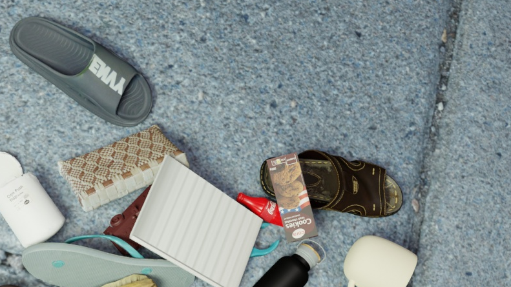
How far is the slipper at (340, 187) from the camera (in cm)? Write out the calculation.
Edge pixels: (260, 167), (402, 201)
True size across the view ≈ 25.5 cm
Size in pixels = √((402 − 260)² + (201 − 167)²) = 146 px
Focal length ≈ 590 px
Depth = focal length × true size ÷ size in pixels = 590 × 25.5 ÷ 146 = 103.0 cm
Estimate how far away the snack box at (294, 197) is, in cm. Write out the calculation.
Edge pixels: (281, 156), (303, 239)
True size across the view ≈ 14.3 cm
Size in pixels = √((303 − 281)² + (239 − 156)²) = 86 px
Depth = focal length × true size ÷ size in pixels = 590 × 14.3 ÷ 86 = 98.1 cm
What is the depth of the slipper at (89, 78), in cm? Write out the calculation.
Edge pixels: (14, 25), (148, 114)
True size across the view ≈ 26.6 cm
Size in pixels = √((148 − 14)² + (114 − 25)²) = 161 px
Depth = focal length × true size ÷ size in pixels = 590 × 26.6 ÷ 161 = 97.5 cm
